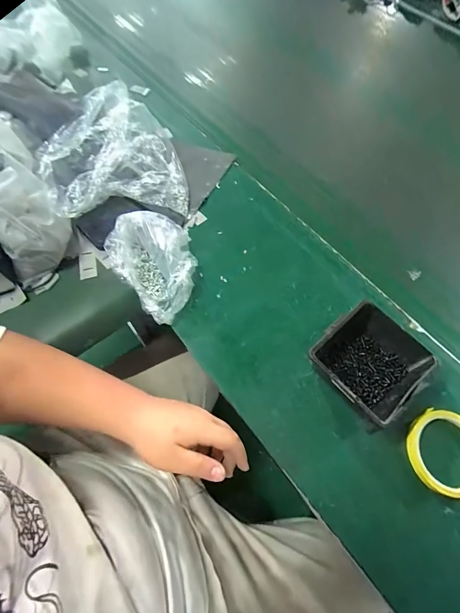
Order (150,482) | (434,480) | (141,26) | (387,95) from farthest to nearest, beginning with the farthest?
(387,95), (141,26), (150,482), (434,480)

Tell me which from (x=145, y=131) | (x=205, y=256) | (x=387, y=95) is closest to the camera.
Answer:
(x=205, y=256)

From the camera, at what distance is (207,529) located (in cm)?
47.6

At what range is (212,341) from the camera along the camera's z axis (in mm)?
468

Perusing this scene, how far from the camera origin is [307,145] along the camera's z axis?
1369 mm

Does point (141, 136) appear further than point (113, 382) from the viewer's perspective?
Yes

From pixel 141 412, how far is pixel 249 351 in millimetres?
169

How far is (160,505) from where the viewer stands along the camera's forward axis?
417 millimetres

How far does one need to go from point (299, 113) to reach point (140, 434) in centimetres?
131.0

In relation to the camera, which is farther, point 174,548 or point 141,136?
point 141,136

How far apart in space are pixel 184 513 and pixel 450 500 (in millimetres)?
330

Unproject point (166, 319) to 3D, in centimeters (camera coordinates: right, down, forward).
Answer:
(-9.1, 1.9, 47.0)

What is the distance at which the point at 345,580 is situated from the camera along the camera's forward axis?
0.499m

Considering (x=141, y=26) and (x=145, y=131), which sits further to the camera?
(x=141, y=26)

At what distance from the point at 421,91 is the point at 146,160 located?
1.010 metres

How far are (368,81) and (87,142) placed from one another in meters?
0.999

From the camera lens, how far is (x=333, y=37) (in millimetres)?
964

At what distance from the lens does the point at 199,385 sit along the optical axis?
64.8 centimetres

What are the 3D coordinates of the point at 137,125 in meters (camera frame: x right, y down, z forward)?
(-0.165, -0.324, 0.584)

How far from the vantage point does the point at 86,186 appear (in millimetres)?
481

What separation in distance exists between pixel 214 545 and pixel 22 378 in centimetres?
35.1

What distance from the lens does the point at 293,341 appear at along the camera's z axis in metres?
0.473

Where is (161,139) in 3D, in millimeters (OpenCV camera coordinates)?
(-133, -328, 640)
